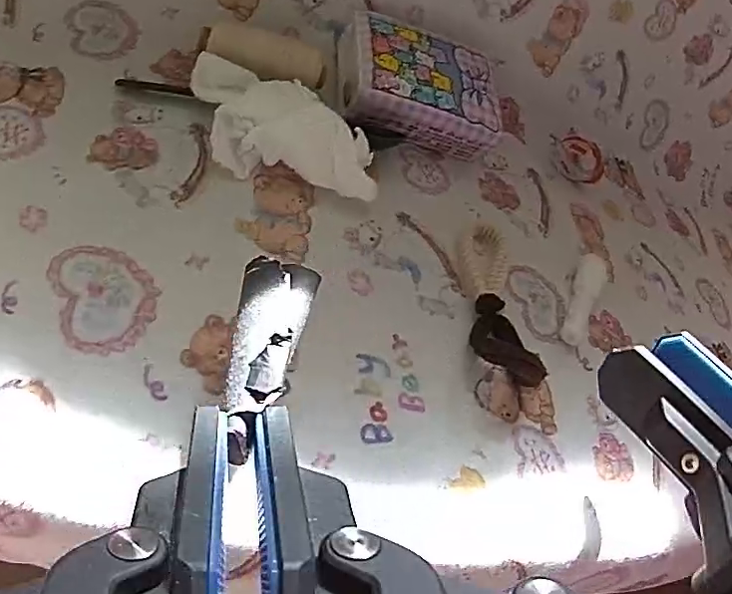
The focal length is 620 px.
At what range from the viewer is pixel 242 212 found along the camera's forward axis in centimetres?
20.3

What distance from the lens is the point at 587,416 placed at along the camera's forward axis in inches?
8.90

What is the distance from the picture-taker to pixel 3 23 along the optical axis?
20.2cm

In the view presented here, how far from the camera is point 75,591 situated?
2.61 inches

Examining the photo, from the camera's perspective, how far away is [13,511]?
0.123 m

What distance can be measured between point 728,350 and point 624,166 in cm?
13.2

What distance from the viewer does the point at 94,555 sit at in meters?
0.073

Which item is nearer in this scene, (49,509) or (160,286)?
(49,509)

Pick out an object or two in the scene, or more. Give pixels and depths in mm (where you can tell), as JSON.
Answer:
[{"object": "crumpled white tissue", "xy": [288, 139], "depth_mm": 212}, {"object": "patterned tin", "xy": [423, 84], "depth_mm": 250}, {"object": "flattened black wrapper", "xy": [270, 333], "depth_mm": 137}, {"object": "thread spool", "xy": [263, 54]}]

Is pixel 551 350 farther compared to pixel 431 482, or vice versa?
pixel 551 350

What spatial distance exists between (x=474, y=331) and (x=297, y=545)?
13.9 centimetres

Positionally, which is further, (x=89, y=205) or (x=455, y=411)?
(x=455, y=411)

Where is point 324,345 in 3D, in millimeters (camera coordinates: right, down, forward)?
(-13, 15, 188)

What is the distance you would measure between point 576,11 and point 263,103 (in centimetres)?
19.2

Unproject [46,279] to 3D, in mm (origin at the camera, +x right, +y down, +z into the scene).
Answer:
(-89, -4, 156)

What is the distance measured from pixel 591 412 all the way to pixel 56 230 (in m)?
0.204

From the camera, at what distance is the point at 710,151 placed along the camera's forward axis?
0.397 metres

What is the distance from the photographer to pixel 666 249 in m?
0.337
